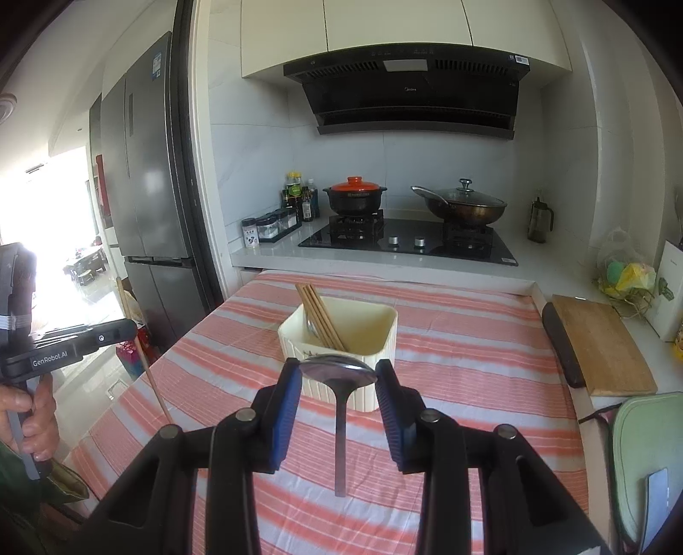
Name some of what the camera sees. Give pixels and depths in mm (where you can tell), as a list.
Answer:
- chopstick (150, 367)
- lidded wok (463, 205): 729 mm
- holder (372, 333): 440 mm
- gas hob (410, 241): 881 mm
- wooden cutting board (602, 346)
- red-lidded clay pot (354, 197): 911 mm

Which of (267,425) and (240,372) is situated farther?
(240,372)

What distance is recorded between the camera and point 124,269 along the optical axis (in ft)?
6.23

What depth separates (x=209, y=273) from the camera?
925 mm

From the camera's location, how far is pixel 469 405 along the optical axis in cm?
36.0

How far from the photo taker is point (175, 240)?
934 mm

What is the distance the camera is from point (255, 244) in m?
0.96

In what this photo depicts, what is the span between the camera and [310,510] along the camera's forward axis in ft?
0.81

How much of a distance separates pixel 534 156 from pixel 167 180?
1574 mm

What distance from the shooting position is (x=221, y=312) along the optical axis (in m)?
0.67

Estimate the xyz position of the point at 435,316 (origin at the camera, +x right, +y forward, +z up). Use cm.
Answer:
(23.2, 58.9, -5.0)

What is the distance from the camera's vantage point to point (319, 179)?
4.127 ft

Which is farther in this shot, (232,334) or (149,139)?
(149,139)

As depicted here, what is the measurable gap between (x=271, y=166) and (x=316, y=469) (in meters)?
1.17

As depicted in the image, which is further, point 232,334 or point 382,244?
point 382,244

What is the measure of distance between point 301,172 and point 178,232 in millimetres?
705

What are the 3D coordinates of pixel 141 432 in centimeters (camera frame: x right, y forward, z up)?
(-35.6, 32.7, -24.9)

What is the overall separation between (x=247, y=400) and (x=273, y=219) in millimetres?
771
